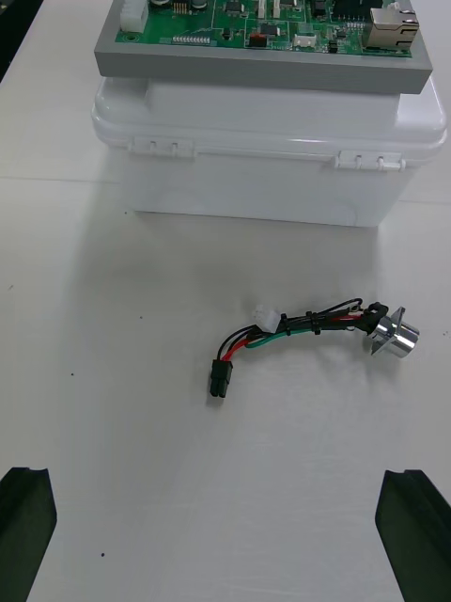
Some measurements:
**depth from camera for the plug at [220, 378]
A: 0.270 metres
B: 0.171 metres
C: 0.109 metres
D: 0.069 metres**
A

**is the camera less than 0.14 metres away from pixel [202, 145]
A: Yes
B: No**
B

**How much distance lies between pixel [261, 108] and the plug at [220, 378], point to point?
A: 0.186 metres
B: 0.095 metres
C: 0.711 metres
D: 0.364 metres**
A

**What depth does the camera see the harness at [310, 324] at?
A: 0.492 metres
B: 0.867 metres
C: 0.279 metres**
C

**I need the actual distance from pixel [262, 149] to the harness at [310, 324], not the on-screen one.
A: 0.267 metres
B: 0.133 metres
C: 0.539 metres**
B

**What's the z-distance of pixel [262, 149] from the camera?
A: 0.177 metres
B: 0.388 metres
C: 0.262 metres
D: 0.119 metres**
C

